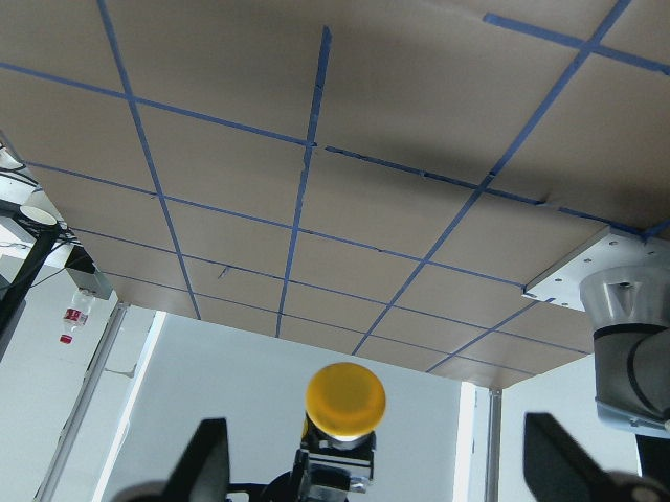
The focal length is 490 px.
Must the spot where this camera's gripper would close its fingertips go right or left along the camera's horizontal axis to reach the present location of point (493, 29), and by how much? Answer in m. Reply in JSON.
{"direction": "right", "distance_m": 0.133}

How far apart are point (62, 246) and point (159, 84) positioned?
851mm

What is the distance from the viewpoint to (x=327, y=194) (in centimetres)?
74.3

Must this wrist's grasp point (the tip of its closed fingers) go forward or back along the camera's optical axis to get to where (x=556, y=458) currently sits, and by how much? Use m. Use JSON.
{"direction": "back", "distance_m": 0.037}

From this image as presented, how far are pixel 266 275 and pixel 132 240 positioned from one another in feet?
0.96

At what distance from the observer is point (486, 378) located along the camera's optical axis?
145.5 centimetres

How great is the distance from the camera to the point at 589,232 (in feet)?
2.31

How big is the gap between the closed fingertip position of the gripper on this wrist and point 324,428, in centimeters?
13.9

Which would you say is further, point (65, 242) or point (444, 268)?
point (65, 242)

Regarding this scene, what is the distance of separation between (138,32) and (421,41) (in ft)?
1.01

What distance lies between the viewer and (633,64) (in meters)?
0.45

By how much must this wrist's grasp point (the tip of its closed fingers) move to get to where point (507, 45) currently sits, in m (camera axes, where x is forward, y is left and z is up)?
(0.302, -0.150, 0.254)

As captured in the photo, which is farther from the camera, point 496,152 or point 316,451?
point 496,152

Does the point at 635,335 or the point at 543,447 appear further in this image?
the point at 635,335

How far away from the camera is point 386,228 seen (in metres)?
0.80

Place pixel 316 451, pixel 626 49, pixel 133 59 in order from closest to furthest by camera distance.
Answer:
pixel 316 451, pixel 626 49, pixel 133 59

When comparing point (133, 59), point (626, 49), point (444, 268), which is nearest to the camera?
point (626, 49)

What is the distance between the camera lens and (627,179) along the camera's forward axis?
0.59 meters

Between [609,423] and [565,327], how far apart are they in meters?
0.35

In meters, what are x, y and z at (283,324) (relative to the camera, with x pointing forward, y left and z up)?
(1.367, 0.152, -0.207)

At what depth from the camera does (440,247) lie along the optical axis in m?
0.82

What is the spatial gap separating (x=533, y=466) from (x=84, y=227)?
3.522 feet

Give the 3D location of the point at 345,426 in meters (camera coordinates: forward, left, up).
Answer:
(0.286, -0.005, -0.103)

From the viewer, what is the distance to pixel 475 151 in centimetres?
59.9

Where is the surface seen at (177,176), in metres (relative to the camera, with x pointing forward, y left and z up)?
(0.778, 0.255, 0.120)

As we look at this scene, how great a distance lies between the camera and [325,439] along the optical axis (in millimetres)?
306

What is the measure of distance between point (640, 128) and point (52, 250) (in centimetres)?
125.7
